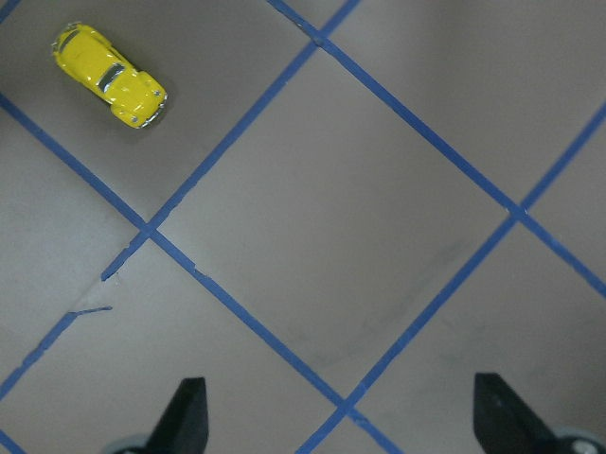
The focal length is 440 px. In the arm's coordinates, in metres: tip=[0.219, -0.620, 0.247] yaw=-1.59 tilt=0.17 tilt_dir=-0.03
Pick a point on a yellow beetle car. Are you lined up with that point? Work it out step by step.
Yellow beetle car: at (85, 54)
Where the gripper would land: (318, 305)
Offset right in the image ≈ -0.196 m
Offset up in the image ≈ 0.222 m
Image right, in the arm's axes = (cos(yaw), sin(yaw)) = (cos(-1.59), sin(-1.59)) = (-0.019, -1.000)
Image up, in the arm's axes = (-sin(yaw), cos(yaw)) = (1.000, -0.019)
Move = offset right × image right + offset up × image up = -0.196 × (-0.019, -1.000) + 0.222 × (1.000, -0.019) = (0.226, 0.192) m
Goal = tip + move = (0.219, -0.620) + (0.226, 0.192) = (0.445, -0.428) m
Length of the move = √(0.226² + 0.192²) = 0.297 m
Lined up (within 0.02 m)? 0.297 ≥ 0.02, so no
